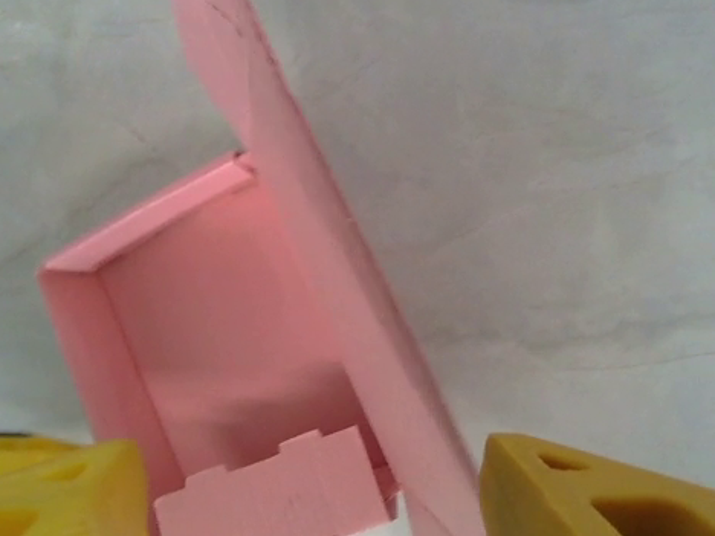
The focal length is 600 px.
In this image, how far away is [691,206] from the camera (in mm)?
256

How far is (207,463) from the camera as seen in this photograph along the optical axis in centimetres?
29.2

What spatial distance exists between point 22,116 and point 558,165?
270 mm

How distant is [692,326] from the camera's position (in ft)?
0.845

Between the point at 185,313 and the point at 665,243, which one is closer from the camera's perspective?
the point at 665,243

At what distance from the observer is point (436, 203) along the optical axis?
10.67 inches

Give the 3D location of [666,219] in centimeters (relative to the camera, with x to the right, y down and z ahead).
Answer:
(12.7, -2.0, 25.7)

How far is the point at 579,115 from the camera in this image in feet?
0.855

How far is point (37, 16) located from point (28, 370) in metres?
0.189

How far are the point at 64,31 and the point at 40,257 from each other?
0.120 meters

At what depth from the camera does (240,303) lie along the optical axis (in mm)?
286

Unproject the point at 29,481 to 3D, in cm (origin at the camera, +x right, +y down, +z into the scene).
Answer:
(-4.2, 2.7, 7.4)

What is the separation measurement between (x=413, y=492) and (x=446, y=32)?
191 mm

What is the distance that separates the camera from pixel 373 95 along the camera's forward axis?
0.273m

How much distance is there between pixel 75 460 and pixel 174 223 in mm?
221

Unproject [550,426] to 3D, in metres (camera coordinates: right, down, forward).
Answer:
(0.082, 0.068, 0.267)

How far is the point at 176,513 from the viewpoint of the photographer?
251 mm

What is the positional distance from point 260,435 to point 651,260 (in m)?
0.189

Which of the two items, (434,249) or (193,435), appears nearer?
(434,249)

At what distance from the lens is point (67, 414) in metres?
0.303

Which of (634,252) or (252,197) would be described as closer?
(634,252)
